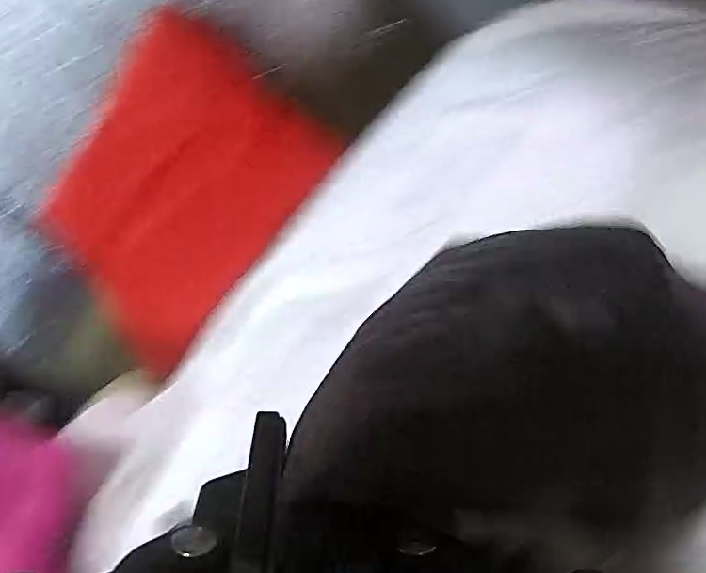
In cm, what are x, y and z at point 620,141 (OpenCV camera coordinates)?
(15.4, -8.0, 29.7)

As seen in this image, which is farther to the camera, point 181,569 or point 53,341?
point 53,341

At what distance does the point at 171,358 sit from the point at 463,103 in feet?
1.593

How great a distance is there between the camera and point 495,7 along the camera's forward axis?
32.40 inches

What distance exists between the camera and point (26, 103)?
0.761m

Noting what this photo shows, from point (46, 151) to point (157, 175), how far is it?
0.248 metres

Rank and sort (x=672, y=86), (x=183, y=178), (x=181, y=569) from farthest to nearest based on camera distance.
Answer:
(x=183, y=178)
(x=672, y=86)
(x=181, y=569)

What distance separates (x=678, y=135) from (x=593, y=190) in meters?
0.058

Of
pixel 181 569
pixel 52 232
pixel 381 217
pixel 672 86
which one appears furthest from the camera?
pixel 52 232

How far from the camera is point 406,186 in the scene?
1.538 ft

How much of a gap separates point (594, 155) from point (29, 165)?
84.0cm

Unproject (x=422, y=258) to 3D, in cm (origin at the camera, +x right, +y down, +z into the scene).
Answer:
(4.8, -1.9, 39.7)

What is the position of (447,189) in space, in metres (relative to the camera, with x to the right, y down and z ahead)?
(0.070, -0.070, 0.417)

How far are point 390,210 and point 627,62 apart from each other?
0.737 ft

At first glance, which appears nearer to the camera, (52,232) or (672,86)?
(672,86)

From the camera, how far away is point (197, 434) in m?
0.533

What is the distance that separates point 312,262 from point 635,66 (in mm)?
327

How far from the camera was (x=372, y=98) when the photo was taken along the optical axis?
0.833m

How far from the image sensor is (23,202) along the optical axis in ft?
2.779

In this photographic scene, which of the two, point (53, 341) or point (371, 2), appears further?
point (53, 341)

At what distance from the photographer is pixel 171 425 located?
589 mm

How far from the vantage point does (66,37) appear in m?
0.717

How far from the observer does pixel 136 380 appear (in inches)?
30.68
